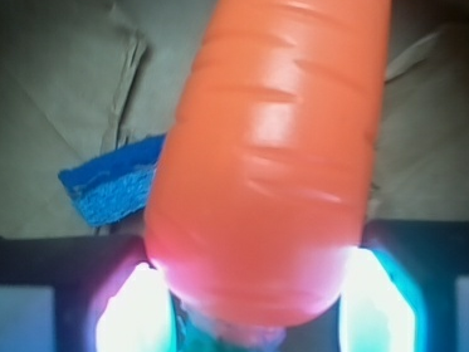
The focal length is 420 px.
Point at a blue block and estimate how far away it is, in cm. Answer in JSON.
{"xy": [112, 186], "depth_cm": 13.9}
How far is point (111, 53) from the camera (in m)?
0.172
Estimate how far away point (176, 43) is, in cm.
17.6
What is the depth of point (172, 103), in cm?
17.5
